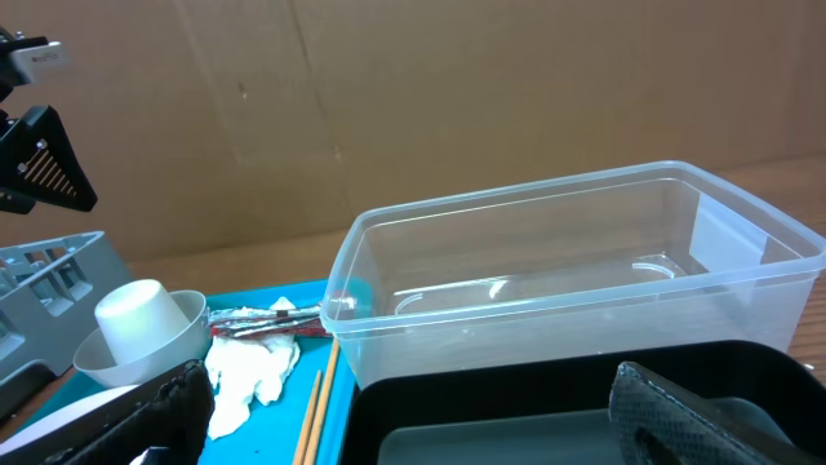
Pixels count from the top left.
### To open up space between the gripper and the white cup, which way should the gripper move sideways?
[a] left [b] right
[b] right

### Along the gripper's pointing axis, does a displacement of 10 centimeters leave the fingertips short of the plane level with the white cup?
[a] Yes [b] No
[a] Yes

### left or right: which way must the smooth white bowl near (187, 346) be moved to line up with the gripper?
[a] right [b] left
[a] right

